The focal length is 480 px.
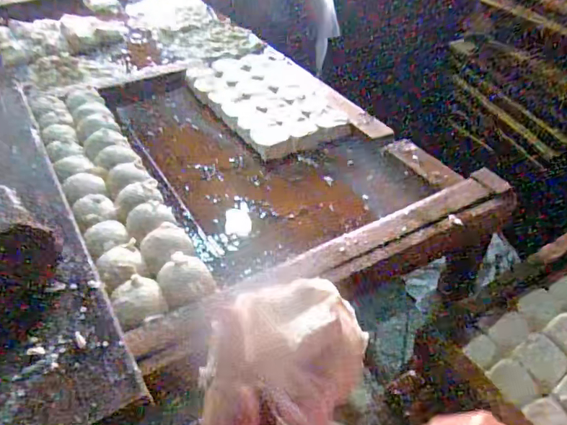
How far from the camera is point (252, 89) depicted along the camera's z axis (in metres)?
0.920

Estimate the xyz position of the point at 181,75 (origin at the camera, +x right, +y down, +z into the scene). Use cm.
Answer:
(-20.6, -27.6, 96.7)

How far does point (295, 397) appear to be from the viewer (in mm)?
340

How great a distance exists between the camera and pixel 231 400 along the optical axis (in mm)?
325

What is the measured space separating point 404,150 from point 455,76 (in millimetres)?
170

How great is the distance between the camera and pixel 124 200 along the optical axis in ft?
2.147

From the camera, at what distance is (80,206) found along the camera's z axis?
0.640m

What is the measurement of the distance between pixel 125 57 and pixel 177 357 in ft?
2.700

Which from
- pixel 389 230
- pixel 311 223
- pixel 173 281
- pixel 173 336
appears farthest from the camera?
pixel 311 223

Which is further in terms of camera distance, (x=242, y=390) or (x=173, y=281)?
(x=173, y=281)

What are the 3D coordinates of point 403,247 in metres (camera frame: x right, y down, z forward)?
(0.155, 0.045, 0.616)

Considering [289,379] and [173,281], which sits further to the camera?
[173,281]

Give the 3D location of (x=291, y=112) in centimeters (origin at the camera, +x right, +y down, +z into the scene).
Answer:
(1.5, -17.9, 85.8)

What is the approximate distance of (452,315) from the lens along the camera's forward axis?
594 mm

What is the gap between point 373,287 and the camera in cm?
58.1

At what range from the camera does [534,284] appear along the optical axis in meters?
0.624

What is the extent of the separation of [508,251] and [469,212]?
0.073 metres

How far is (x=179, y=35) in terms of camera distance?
115.1cm

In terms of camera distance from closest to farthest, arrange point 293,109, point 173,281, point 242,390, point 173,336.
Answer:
point 242,390 → point 173,336 → point 173,281 → point 293,109

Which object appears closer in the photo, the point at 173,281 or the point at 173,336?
the point at 173,336

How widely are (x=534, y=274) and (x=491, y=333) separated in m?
0.112

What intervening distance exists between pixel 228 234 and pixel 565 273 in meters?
0.456

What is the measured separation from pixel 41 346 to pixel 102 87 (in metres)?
0.626
